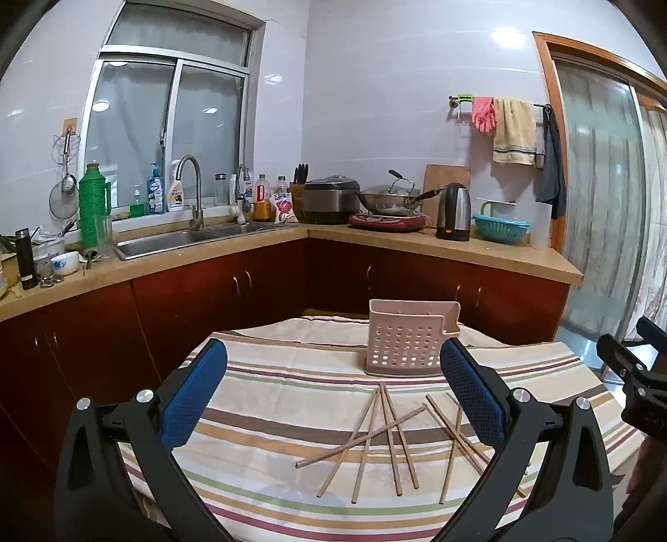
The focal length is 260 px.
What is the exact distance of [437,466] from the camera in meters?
0.265

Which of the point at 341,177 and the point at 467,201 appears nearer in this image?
the point at 467,201

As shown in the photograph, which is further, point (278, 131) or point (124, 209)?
point (278, 131)

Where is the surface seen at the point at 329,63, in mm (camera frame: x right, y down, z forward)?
(-34, -1515, 1455)

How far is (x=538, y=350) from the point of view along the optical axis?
497 mm

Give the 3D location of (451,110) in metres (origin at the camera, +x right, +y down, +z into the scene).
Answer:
(0.648, -0.878, 1.116)

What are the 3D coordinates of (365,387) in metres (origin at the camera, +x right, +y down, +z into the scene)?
(0.060, 0.225, 0.449)

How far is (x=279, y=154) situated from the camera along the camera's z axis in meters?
1.620

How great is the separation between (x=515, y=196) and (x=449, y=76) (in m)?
0.778

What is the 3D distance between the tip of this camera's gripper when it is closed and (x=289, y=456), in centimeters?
29.4

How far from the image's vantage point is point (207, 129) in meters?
1.313

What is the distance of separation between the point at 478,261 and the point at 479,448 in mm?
607

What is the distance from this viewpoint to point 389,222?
103.9cm

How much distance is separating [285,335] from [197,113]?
147.7 cm

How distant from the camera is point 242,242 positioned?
0.866 meters

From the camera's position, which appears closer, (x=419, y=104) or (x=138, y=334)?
(x=138, y=334)

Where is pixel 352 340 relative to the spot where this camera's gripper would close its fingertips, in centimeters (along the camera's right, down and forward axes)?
(4.7, 14.4, 49.9)

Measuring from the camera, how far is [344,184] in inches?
48.46

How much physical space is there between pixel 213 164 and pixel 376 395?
1.573m

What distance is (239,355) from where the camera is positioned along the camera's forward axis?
529 mm

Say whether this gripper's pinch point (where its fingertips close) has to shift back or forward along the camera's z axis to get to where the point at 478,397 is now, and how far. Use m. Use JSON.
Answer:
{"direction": "back", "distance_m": 0.056}

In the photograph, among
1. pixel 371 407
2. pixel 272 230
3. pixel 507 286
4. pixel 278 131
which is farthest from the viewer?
pixel 278 131

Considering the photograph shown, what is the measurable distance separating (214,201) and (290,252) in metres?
0.723

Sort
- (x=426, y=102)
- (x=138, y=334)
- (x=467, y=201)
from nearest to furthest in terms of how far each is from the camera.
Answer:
1. (x=138, y=334)
2. (x=467, y=201)
3. (x=426, y=102)

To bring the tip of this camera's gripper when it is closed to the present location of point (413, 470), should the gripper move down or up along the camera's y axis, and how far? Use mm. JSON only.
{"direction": "down", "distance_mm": 245}

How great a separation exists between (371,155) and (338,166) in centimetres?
25.9

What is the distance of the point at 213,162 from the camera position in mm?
1404
